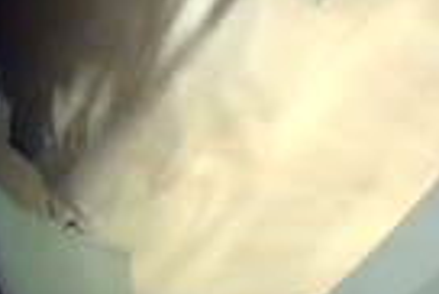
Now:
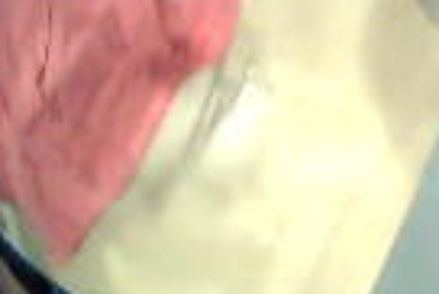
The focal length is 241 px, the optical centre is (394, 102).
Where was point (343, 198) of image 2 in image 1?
[372, 178]
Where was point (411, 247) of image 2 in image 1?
hidden
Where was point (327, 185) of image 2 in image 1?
[360, 163]
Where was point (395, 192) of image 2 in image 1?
[426, 170]
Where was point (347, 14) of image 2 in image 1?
out of view
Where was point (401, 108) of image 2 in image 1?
out of view
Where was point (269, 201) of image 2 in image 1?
[267, 186]
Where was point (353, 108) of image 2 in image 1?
[437, 56]
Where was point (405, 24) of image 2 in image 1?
out of view
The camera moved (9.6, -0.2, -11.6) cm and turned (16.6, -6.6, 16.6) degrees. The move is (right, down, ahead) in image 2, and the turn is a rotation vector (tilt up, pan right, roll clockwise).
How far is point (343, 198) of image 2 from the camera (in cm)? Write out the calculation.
Match in image 1: (372, 178)
Lens distortion: too large to triangulate
Estimated depth ≈ 29.4 cm
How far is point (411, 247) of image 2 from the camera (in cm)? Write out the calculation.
Match in image 1: hidden, so can't triangulate
Estimated depth ≈ 79.9 cm
